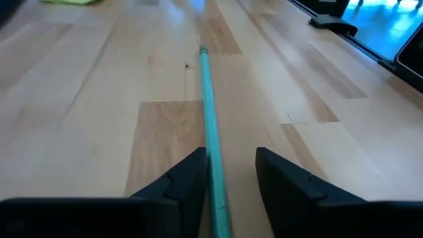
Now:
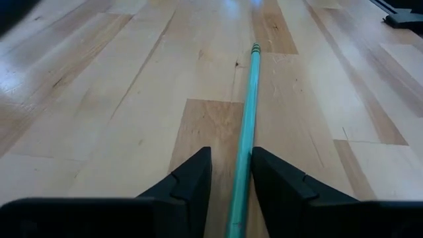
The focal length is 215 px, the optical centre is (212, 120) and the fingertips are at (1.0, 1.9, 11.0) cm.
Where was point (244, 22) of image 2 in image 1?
[190, 27]
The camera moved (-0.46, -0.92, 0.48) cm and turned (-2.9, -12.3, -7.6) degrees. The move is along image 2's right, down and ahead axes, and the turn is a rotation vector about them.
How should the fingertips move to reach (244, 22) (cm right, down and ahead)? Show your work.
In image 1: (190, 27)
Lens distortion: small
With the camera's turn undone = (190, 27) rotated by (2.9, 12.3, 7.6) degrees = (250, 14)
Parallax in y = 14 − 22 = -8 px, too small to triangulate
Depth by eye ≈ 19.3 cm
Right of the camera = (x − centre x) × depth / focal length = (244 − 212) × 19.3 / 215 = 2.9 cm
Down from the camera = (y − centre y) × depth / focal length = (22 − 120) × 19.3 / 215 = -8.8 cm
Offset = (right, down, depth) − fingertips = (2.9, -8.8, 19.3) − (1.0, 1.9, 11.0) = (1.9, -10.7, 8.3) cm
Between the fingers? no
